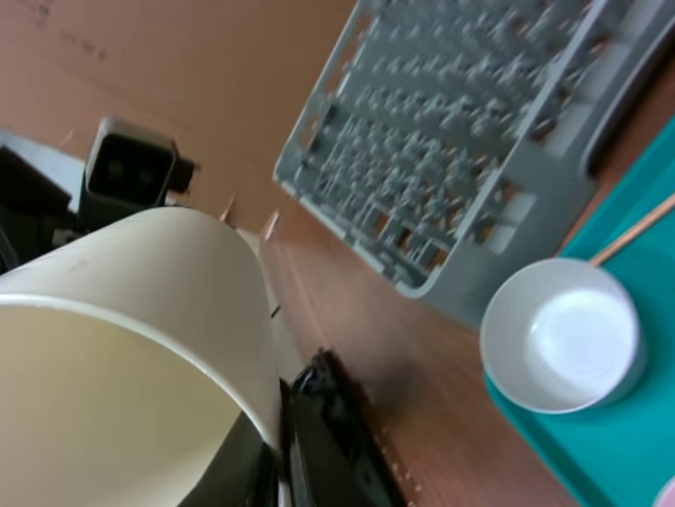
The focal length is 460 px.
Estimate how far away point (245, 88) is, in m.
0.86
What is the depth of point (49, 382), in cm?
11.0
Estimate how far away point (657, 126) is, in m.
0.38
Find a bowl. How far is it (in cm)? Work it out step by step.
Position in the image: (561, 349)
Edges: (540, 263), (577, 410)
Size in pixels = √((577 - 540)² + (410 - 263)²) = 152 px
True size ≈ 11.6 cm
Distance from the camera = focal length × true size / size in pixels = 460 × 11.6 / 152 = 35.1 cm
